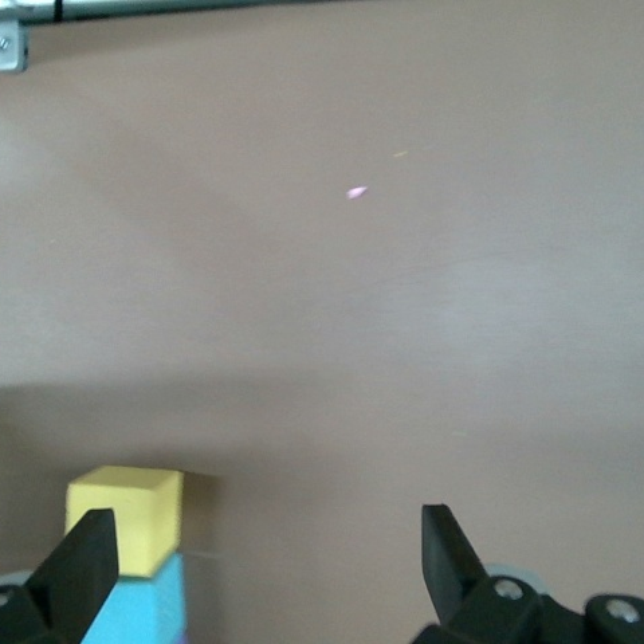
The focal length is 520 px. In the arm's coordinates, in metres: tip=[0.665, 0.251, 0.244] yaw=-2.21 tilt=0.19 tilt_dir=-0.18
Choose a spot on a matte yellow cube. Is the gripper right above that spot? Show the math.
Matte yellow cube: pixel (145, 497)
Where the gripper would land: (315, 417)
Offset right in the image: about -0.113 m
Offset up in the image: about -0.047 m
Image right, in the arm's axes = (cos(yaw), sin(yaw)) = (cos(-2.21), sin(-2.21)) = (-0.597, -0.803)
Image up, in the arm's axes = (-sin(yaw), cos(yaw)) = (0.803, -0.597)
Move = offset right * image right + offset up * image up = -0.113 * (-0.597, -0.803) + (-0.047) * (0.803, -0.597) = (0.030, 0.119) m
Goal = tip + move = (0.665, 0.251) + (0.030, 0.119) = (0.695, 0.370) m
Distance to move = sqrt(0.030^2 + 0.119^2) = 0.123 m
Lined up (within 0.02 m)? 0.123 >= 0.02, so no
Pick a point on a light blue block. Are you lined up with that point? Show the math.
Light blue block: pixel (142, 611)
Where the gripper would land: (315, 417)
Offset right in the image: about -0.115 m
Offset up in the image: about -0.123 m
Image right, in the arm's axes = (cos(yaw), sin(yaw)) = (cos(-2.21), sin(-2.21)) = (-0.597, -0.803)
Image up, in the arm's axes = (-sin(yaw), cos(yaw)) = (0.803, -0.597)
Move = offset right * image right + offset up * image up = -0.115 * (-0.597, -0.803) + (-0.123) * (0.803, -0.597) = (-0.030, 0.166) m
Goal = tip + move = (0.665, 0.251) + (-0.030, 0.166) = (0.635, 0.417) m
Distance to move = sqrt((-0.030)^2 + 0.166^2) = 0.169 m
Lined up (within 0.02 m)? 0.169 >= 0.02, so no
